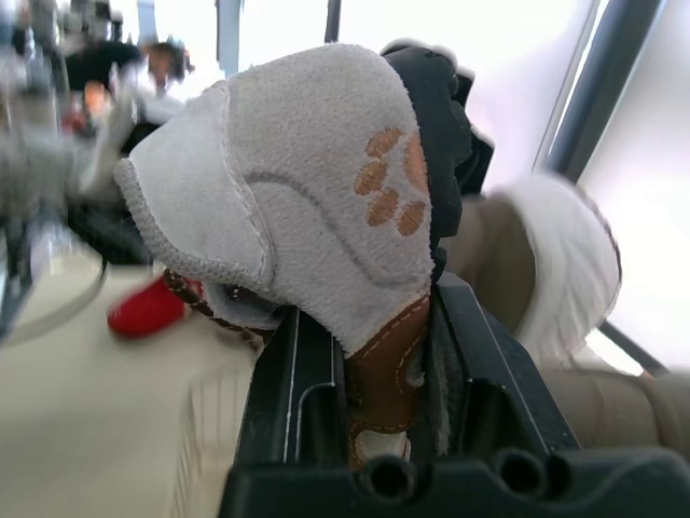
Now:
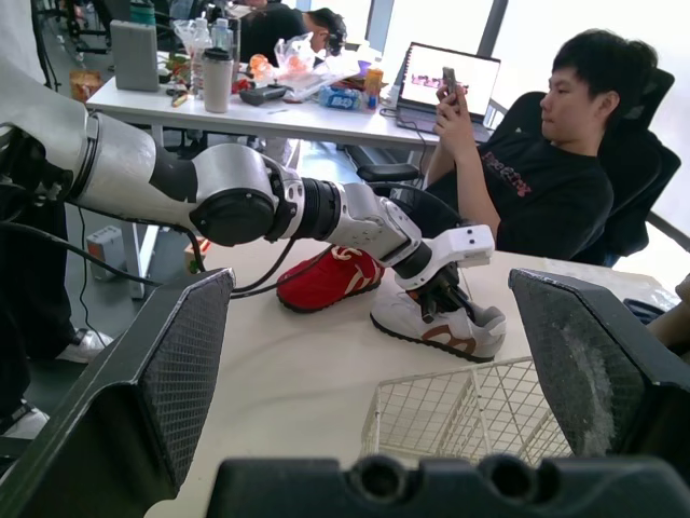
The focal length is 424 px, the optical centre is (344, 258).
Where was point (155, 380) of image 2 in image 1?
on the gripper
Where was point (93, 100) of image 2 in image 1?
out of view
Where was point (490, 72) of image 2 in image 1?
hidden
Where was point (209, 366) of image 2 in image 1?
on the gripper
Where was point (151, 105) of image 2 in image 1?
out of view
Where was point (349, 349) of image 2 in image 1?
[189, 367]
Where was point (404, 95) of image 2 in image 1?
hidden
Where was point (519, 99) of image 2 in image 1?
hidden
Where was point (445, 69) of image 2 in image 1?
hidden
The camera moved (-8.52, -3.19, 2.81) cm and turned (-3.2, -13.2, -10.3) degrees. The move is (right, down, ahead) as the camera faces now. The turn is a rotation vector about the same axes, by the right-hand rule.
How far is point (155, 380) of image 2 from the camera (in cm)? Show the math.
Match in image 1: it moves with the camera, so can't triangulate
Depth ≈ 6.5 cm
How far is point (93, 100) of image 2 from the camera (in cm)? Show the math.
Match in image 1: out of view, so can't triangulate
Depth ≈ 109.3 cm
